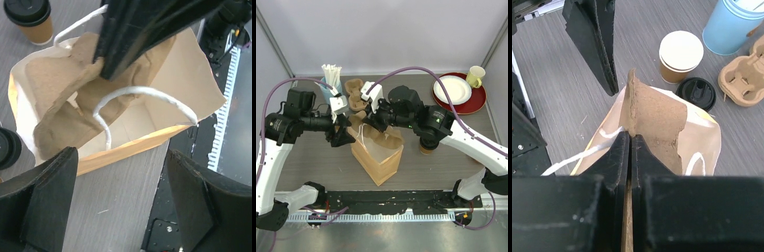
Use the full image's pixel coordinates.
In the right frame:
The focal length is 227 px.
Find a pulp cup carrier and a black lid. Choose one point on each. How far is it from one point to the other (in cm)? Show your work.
Pulp cup carrier: pixel (657, 116), depth: about 16.0 cm
Black lid: pixel (697, 93), depth: about 49.9 cm
Difference across the image: about 13.1 cm
Depth difference = 49.9 - 16.0 = 33.9 cm
Total distance = sqrt(difference across the image^2 + depth difference^2) = sqrt(13.1^2 + 33.9^2) = 36.3 cm
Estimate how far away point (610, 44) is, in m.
0.159
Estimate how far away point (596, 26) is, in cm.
14.1
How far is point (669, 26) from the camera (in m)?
0.595
